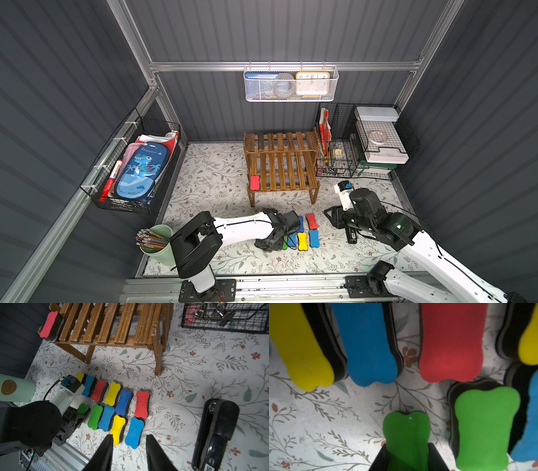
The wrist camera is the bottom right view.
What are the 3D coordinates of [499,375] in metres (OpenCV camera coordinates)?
(0.072, -0.008, 0.075)

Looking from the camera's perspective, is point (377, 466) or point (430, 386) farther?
point (430, 386)

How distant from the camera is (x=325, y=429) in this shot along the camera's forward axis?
0.398 feet

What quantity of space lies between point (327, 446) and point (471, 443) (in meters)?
0.158

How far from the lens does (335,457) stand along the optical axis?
0.443 feet

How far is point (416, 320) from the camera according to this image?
0.073m

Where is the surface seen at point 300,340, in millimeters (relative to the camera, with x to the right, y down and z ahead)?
(-68, -29, 71)

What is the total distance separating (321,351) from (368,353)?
3.4 centimetres

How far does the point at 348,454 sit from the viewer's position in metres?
0.130

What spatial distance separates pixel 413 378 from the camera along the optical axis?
0.087 m

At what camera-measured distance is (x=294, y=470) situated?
159 mm

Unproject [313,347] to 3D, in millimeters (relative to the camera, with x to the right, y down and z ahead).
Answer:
(-60, -25, 72)

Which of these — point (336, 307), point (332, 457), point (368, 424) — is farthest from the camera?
point (332, 457)

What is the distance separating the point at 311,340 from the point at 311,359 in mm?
12

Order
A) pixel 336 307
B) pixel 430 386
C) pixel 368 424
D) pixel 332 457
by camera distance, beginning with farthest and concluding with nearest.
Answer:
1. pixel 332 457
2. pixel 368 424
3. pixel 430 386
4. pixel 336 307

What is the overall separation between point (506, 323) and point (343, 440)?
0.578 feet

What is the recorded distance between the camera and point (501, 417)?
0.194 feet

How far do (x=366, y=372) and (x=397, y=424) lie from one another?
0.043 meters

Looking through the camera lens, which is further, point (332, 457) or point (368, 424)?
point (332, 457)

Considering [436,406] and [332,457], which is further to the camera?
[332,457]

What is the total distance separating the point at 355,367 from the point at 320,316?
43 mm

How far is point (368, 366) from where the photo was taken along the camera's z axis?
0.069 meters

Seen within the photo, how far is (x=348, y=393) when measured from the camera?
10.2cm
